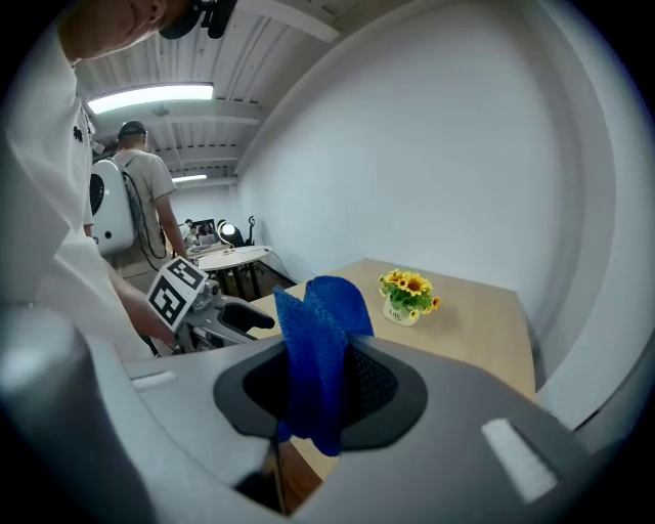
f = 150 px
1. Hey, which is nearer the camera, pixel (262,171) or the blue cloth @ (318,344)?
blue cloth @ (318,344)
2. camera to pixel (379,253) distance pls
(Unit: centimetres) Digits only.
110.4
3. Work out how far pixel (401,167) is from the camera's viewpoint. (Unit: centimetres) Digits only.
80.4
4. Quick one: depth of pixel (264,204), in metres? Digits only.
2.473
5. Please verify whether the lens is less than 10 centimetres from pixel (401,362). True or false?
True
